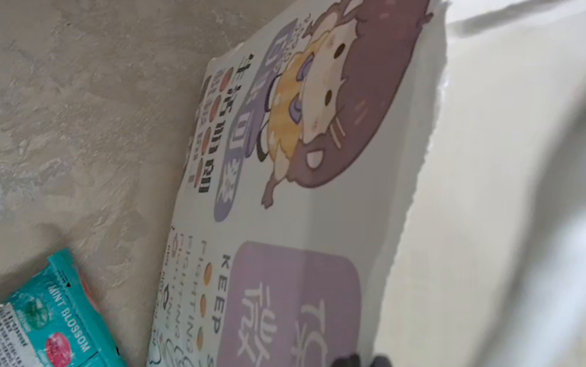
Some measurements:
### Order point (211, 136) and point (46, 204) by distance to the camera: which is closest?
Point (211, 136).

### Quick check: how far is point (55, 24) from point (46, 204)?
11.3 cm.

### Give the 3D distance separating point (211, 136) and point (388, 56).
16.3 cm.

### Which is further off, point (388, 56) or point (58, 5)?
Point (58, 5).

